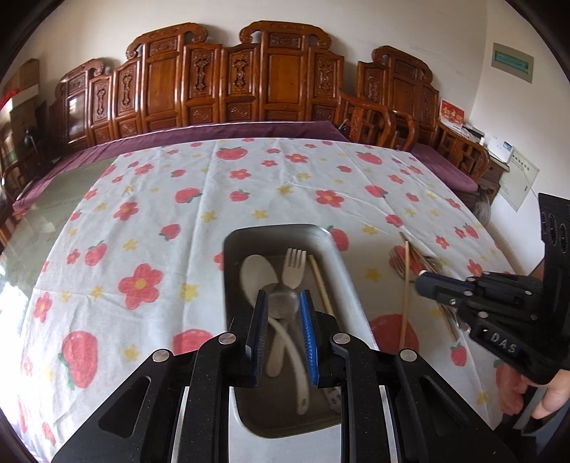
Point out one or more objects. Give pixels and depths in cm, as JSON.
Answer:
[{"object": "fork", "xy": [294, 267], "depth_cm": 26.1}]

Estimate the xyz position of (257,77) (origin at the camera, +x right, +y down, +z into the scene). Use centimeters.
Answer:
(-15.1, -89.9, 94.0)

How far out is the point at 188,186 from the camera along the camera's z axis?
389 mm

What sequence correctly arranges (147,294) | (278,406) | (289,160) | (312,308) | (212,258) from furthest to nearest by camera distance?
(289,160), (212,258), (147,294), (278,406), (312,308)

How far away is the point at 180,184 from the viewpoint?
392 mm

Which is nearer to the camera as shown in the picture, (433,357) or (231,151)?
(433,357)

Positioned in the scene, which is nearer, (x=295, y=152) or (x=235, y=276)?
(x=235, y=276)

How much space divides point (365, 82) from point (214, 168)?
1.192m

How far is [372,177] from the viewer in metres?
0.477

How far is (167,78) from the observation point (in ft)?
2.746

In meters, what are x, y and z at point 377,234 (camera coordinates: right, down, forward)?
(0.151, -0.013, 0.337)

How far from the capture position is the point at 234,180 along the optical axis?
412 millimetres

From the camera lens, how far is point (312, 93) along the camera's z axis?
1.025m

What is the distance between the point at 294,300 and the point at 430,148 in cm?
151.9

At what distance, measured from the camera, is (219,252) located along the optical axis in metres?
0.283

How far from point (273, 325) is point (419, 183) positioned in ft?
1.759

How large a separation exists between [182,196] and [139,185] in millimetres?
134

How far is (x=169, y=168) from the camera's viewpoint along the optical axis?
43.6cm
